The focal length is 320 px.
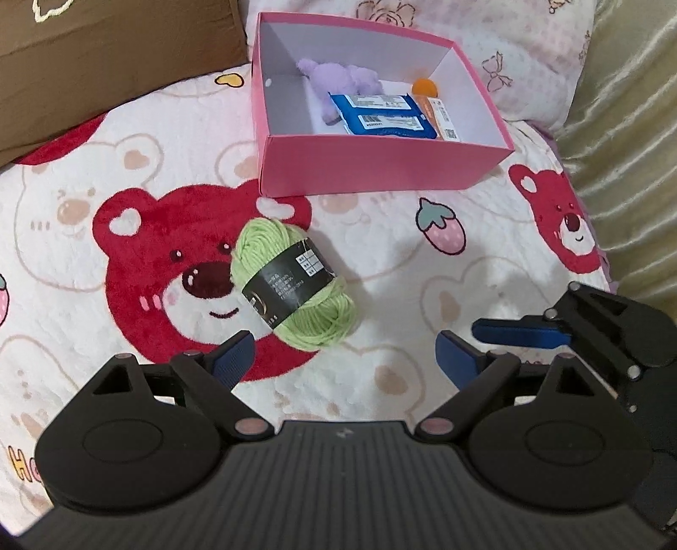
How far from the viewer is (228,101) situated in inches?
13.92

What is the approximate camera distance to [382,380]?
29.9cm

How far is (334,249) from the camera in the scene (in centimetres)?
33.6

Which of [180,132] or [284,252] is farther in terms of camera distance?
[180,132]

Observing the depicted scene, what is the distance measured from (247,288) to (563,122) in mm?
718

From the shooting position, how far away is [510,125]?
50.1cm

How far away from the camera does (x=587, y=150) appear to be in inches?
27.58

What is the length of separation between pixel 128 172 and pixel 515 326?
393 mm

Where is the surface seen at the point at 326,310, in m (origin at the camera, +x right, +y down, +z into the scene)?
(-0.013, 0.040, 0.248)

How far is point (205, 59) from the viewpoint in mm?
332

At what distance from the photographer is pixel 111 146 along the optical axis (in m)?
0.292

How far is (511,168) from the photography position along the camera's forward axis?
0.458 metres

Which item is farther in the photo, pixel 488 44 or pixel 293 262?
pixel 488 44

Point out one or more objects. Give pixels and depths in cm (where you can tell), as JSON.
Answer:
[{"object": "orange-capped tube", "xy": [436, 110], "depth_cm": 40.3}, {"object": "gold curtain", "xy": [626, 148]}, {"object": "green yarn ball", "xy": [296, 292], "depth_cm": 24.2}, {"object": "pink box", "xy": [381, 169], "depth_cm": 31.9}, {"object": "purple plush toy", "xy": [343, 81], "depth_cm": 36.5}]

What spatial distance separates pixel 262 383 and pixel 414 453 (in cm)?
24.1

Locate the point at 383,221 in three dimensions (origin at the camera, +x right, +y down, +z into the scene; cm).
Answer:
(4.9, -4.5, 36.4)

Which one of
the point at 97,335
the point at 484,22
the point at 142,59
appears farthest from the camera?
the point at 484,22

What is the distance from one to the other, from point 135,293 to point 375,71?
0.434 m
